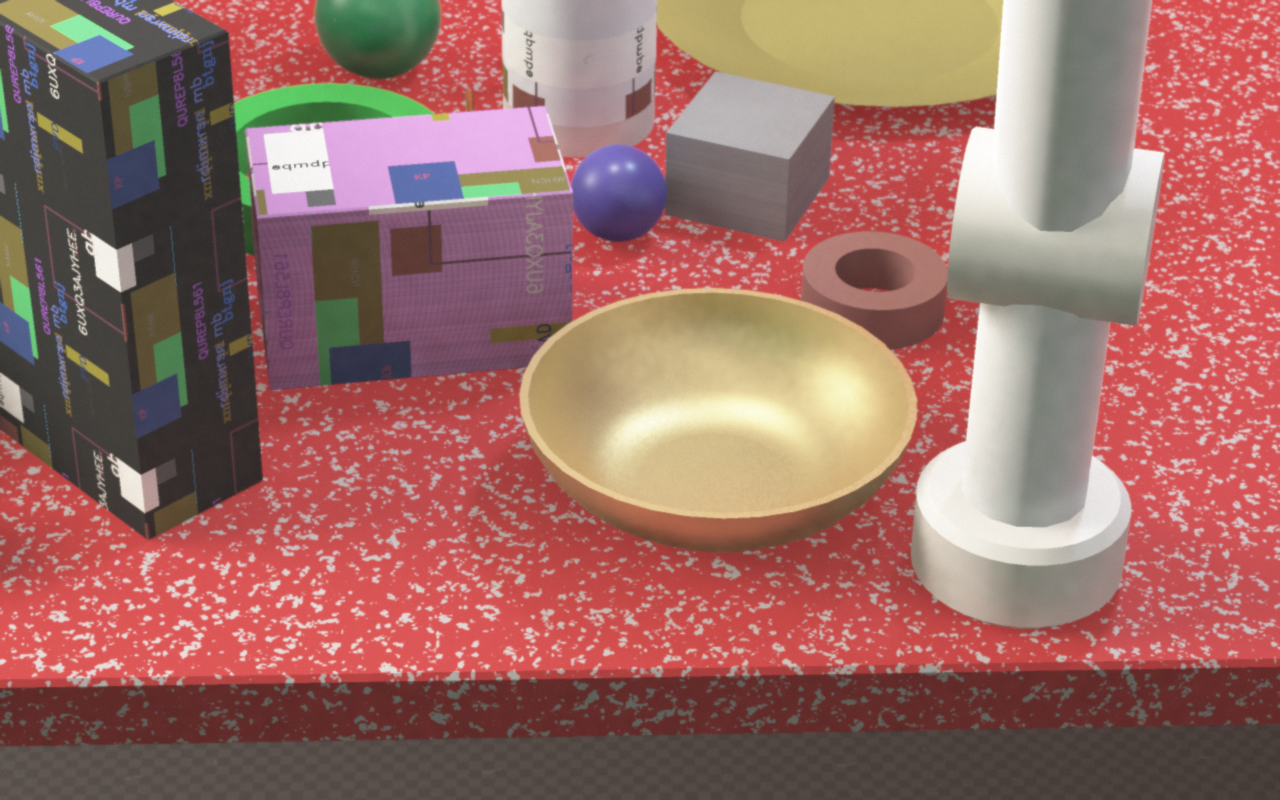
Depth to the block located at [748, 156], please.
=> 115.0 cm
For this image, determine the depth of the ball located at [618, 193].
=> 113.7 cm
Which is the closer of the two, point [751, 797] or point [670, 428]?
=> Point [670, 428]
what depth is the bowl located at [717, 417] at
=> 105.6 cm
